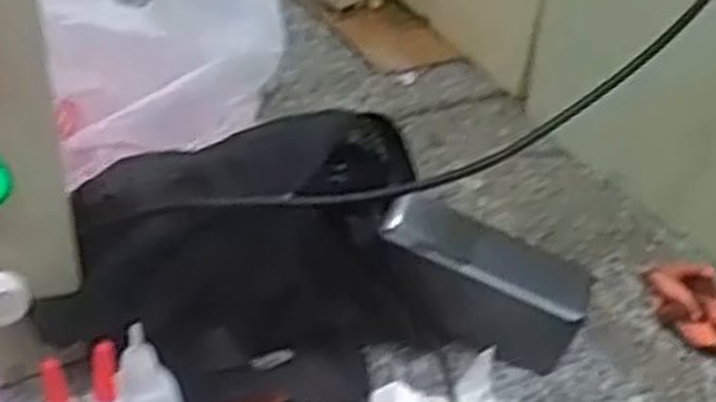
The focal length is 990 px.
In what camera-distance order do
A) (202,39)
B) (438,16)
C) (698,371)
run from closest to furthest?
(698,371), (202,39), (438,16)

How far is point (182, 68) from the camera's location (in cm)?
70.5

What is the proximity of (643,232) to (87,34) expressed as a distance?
0.418m

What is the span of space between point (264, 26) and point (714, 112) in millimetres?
319

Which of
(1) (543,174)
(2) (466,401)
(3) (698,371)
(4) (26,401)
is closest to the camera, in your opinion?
(4) (26,401)

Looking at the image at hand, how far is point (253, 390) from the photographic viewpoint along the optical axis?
21.23 inches

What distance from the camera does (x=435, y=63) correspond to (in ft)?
3.038

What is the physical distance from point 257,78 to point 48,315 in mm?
259

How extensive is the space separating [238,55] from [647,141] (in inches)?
11.81

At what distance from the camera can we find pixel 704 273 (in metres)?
0.633

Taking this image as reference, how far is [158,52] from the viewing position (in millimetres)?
699

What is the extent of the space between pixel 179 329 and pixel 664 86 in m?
0.365

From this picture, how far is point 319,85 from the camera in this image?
2.863ft

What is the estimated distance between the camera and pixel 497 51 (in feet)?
3.003

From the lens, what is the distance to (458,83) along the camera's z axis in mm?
891

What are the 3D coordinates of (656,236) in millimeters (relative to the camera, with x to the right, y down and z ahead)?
(219, 26, 717)

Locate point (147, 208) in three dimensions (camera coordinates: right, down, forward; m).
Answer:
(-0.110, 0.004, 0.528)

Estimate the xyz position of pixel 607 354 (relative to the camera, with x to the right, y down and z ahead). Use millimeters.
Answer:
(156, 96, 609)

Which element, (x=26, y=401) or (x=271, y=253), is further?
(x=271, y=253)

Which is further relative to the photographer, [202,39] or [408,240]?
[202,39]

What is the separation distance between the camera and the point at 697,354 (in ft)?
2.001

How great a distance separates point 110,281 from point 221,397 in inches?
3.39

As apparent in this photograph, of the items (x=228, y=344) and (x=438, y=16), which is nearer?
(x=228, y=344)
